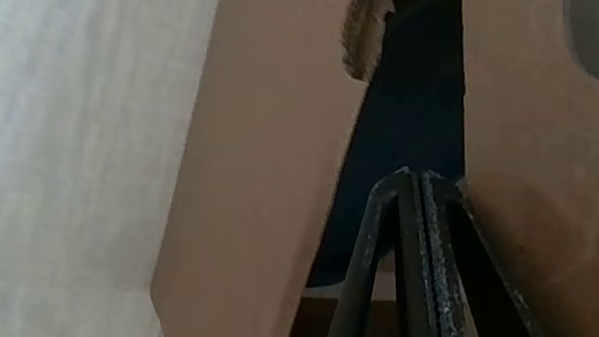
- depth at the spot at pixel (62, 71): 268mm
- estimated 3D distance, the spot at pixel (59, 153) to the spot at pixel (126, 88): 39mm
- depth at the spot at pixel (154, 207): 305mm
- sensor-to-spot at pixel (59, 153) distance: 280mm
